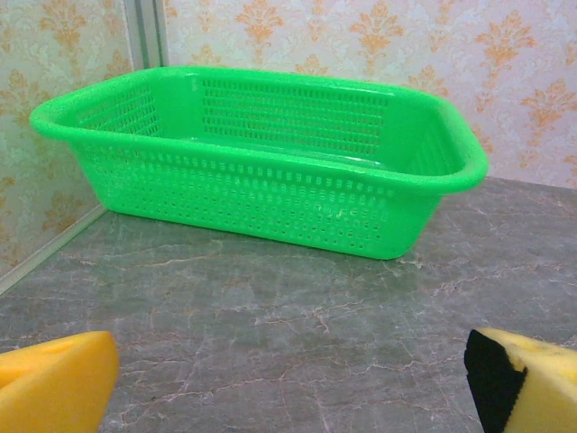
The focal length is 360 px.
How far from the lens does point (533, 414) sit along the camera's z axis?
68 mm

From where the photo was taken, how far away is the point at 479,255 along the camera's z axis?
12.62 inches

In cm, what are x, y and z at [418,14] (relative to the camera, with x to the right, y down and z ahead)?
(15.2, -22.9, 39.7)

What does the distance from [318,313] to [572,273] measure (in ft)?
0.765

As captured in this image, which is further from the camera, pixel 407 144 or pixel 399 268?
pixel 407 144

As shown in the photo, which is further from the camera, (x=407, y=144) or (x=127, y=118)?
(x=407, y=144)

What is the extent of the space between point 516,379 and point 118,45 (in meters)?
0.504

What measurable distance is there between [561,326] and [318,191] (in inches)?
7.96

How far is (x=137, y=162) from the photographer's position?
10.81 inches

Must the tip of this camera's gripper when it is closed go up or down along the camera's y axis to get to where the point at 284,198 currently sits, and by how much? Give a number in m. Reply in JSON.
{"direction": "up", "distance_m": 0.049}

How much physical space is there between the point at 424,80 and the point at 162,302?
15.21 inches

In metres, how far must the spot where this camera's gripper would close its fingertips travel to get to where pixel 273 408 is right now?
0.124

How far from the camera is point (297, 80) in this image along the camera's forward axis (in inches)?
17.43

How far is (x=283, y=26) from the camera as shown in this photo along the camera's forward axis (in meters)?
0.436

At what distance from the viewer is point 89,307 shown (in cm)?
24.7

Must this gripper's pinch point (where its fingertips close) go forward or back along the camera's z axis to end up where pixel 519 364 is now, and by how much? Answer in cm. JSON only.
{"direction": "back", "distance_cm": 2.2}

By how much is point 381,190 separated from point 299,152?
246mm

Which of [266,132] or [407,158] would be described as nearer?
[407,158]

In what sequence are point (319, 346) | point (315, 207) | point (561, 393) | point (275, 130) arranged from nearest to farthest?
point (561, 393) < point (319, 346) < point (315, 207) < point (275, 130)

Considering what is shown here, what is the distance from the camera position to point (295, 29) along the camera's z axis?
0.434m

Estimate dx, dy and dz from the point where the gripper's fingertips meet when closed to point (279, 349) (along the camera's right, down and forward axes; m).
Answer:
(-0.004, 0.050, 0.133)

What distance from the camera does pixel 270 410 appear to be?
194 mm

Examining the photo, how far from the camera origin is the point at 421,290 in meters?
0.279

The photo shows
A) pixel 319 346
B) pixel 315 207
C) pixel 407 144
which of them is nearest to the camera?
pixel 319 346

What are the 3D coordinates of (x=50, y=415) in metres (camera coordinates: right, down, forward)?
(-0.047, 0.040, 0.071)

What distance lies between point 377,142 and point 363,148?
1.9cm

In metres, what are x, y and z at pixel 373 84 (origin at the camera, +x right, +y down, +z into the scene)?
(0.107, -0.159, 0.422)
